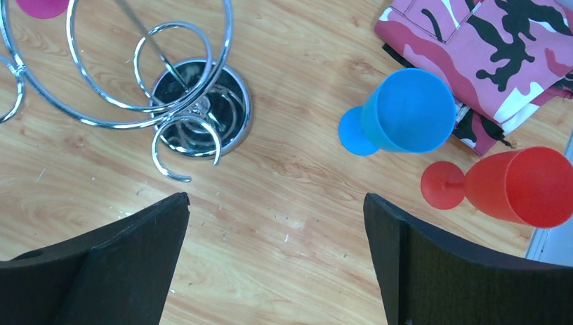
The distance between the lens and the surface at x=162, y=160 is 433 millimeters.
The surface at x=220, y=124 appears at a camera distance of 423 millimeters.
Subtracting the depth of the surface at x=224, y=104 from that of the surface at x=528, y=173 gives -86 millimeters.
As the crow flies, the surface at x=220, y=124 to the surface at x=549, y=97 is 467 millimeters.
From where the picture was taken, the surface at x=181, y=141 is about 417 millimeters away.
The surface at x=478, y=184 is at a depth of 343 millimeters.
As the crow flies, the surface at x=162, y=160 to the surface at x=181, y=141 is 46 millimeters.
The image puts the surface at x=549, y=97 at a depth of 423 millimeters.
